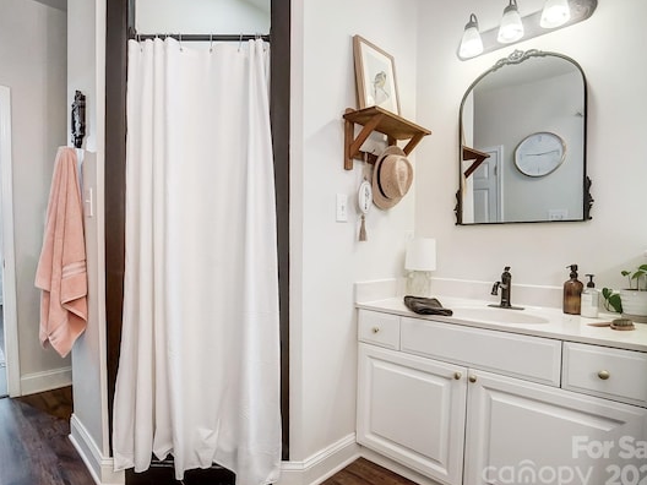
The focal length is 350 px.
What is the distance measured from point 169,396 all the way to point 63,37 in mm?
2898

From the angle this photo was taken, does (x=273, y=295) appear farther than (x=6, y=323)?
No

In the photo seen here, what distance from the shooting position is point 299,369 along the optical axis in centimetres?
157

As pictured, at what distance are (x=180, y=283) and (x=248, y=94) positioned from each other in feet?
2.87

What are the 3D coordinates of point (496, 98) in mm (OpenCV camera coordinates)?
(923, -770, 1948)

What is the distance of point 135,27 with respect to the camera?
62.0 inches

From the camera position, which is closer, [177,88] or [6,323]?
[177,88]

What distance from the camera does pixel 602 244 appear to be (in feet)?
5.48

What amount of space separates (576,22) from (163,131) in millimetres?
1979

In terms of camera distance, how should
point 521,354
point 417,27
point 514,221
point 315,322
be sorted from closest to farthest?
point 521,354
point 315,322
point 514,221
point 417,27

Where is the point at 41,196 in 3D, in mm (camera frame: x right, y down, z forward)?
(-2169, -352, 2598)

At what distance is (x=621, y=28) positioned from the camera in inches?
64.3

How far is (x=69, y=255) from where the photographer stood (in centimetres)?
162

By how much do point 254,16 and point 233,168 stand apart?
0.84m

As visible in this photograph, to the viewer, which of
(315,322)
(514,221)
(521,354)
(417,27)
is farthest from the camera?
(417,27)

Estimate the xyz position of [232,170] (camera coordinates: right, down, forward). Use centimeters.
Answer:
(-41, -32, 155)

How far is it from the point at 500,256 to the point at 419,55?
132cm

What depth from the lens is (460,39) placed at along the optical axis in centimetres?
210

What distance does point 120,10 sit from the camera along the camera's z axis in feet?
5.00

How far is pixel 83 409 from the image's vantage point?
179 centimetres

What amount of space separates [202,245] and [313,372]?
772 millimetres

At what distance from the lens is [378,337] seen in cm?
177

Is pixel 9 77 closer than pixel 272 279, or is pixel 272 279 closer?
pixel 272 279
